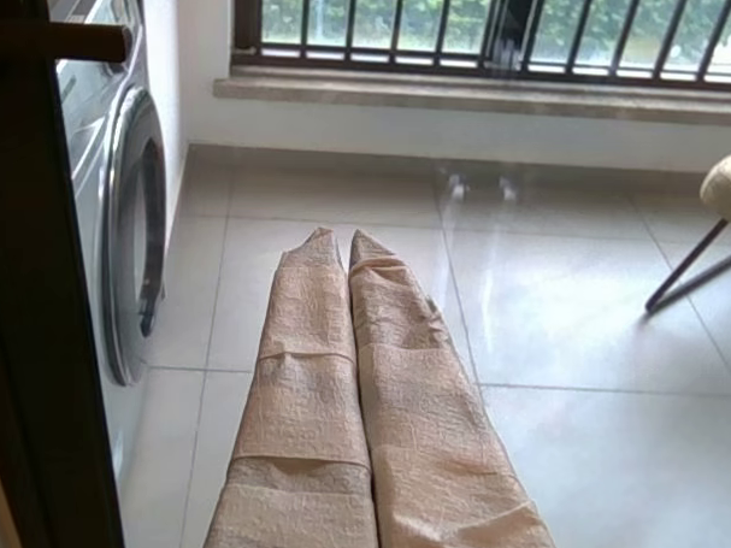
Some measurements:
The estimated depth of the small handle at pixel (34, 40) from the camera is 1.4 ft.
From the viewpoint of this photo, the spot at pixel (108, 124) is 3.5 ft away.
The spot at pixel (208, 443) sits 5.0 ft from the camera.
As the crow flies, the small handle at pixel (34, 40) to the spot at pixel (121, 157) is 2.2 ft.
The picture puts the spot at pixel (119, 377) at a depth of 3.9 ft.
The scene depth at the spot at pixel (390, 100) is 7.3 ft.
